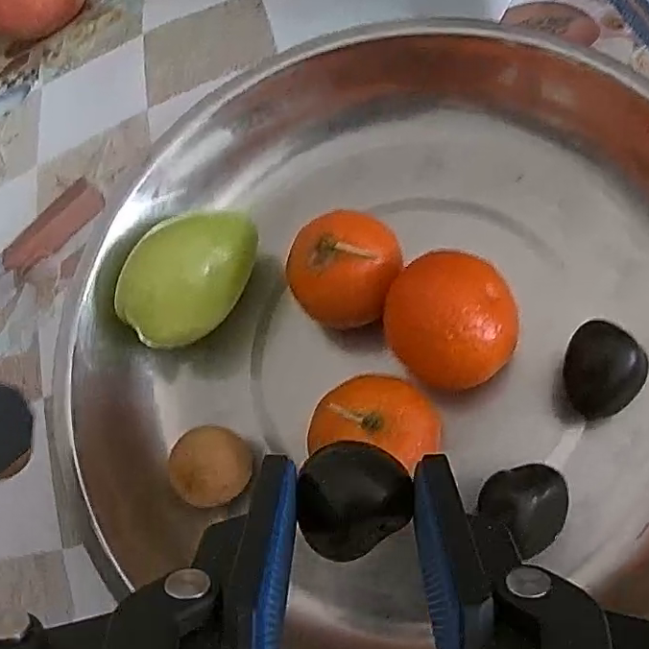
I need the width of the green fruit at (187, 271). Use meters. Round it.
0.05 m
How far away does the metal plate sit from the point where this was shot? Use meters. Round it.
0.20 m
Report the point-to-point distance between the metal plate at (518, 149) and the green fruit at (187, 271). Use meters. Round it.
0.13 m
